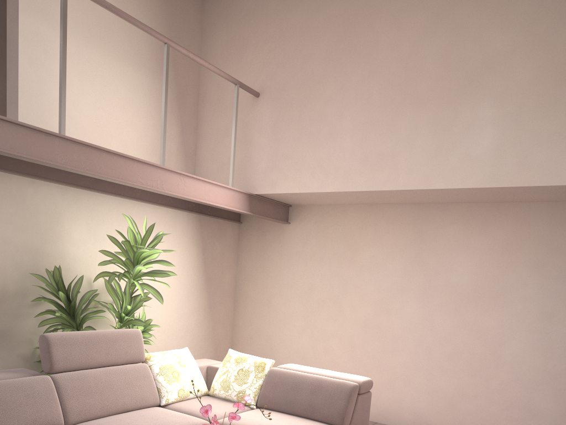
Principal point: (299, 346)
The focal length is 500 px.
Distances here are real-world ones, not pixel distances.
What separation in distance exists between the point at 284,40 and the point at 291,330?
2.89m

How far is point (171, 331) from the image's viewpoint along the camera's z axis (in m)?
5.34

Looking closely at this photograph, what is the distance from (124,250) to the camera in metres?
4.08

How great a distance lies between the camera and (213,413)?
3.70 meters

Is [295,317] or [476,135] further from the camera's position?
[295,317]

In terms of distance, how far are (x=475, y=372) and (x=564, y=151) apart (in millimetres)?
1992

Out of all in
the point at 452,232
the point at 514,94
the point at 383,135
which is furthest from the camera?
the point at 452,232

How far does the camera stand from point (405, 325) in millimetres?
5027

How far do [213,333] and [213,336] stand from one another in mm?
26

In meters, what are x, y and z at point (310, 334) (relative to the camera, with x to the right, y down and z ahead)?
(0.12, -0.13, 5.61)

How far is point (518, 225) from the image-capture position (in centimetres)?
442

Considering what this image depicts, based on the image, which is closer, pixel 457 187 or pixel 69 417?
pixel 69 417

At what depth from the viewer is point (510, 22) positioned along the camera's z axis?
147 inches

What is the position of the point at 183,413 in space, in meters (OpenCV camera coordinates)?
(-0.87, 0.49, 3.72)

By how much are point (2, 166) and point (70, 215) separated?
24.5 inches

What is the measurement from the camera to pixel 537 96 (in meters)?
3.66

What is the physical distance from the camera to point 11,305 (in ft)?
12.7

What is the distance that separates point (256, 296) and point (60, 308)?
253 cm

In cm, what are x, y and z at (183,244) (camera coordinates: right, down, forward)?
(-124, -108, 531)

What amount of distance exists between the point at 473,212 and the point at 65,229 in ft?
11.7

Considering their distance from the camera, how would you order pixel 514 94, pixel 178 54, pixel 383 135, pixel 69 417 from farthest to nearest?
pixel 178 54 > pixel 383 135 > pixel 514 94 > pixel 69 417

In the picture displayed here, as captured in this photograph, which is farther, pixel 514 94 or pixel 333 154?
pixel 333 154

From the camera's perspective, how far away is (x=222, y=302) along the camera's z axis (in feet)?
19.6
